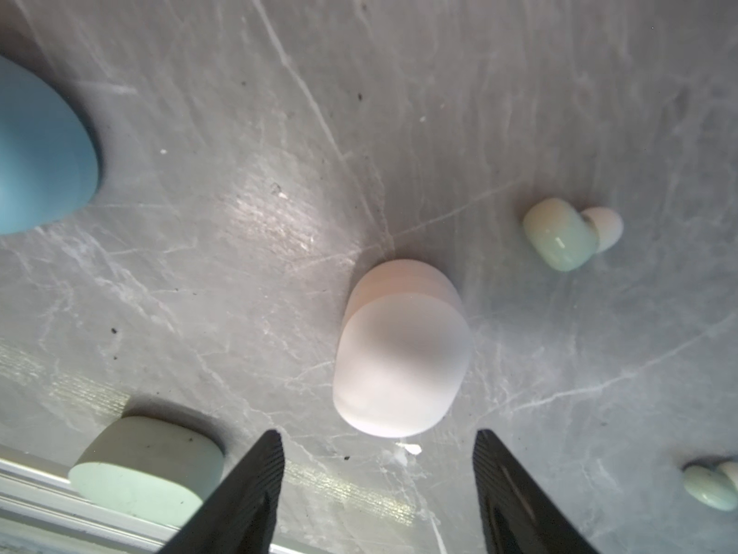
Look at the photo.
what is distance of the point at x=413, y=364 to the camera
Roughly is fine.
91 millimetres, roughly.

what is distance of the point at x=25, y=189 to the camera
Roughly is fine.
76 millimetres, roughly.

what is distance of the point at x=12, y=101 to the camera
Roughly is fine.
72 millimetres, roughly.

